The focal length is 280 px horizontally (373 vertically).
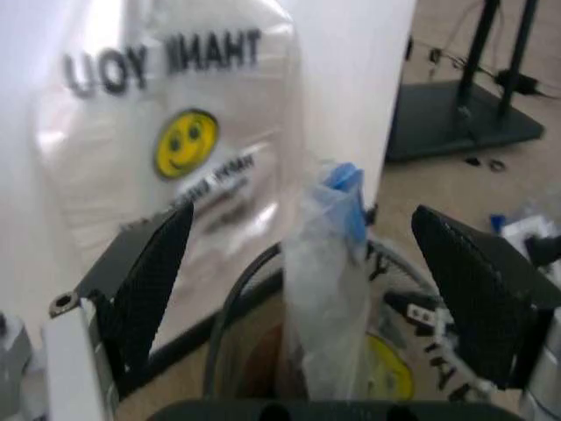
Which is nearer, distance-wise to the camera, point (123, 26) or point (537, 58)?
point (123, 26)

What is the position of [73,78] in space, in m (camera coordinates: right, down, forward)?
(-0.204, -0.099, 0.280)

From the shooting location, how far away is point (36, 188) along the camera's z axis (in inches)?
12.86

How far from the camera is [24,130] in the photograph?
30.0 cm

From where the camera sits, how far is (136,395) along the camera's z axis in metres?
0.540

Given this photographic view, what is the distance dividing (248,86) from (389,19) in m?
0.325

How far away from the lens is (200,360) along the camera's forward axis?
1.932 ft

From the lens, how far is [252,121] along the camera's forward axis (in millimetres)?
441

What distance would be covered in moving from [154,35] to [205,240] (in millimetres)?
224

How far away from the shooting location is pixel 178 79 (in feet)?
1.172

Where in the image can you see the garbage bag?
[324,288]

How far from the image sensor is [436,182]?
1.003 metres

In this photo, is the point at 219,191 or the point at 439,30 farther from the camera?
the point at 439,30

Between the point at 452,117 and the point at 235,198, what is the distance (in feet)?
3.629

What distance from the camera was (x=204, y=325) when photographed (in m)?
0.598

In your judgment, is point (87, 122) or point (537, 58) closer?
point (87, 122)

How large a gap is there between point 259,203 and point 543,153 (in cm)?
126.6

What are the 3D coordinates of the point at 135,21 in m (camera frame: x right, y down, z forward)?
(-0.149, -0.147, 0.293)
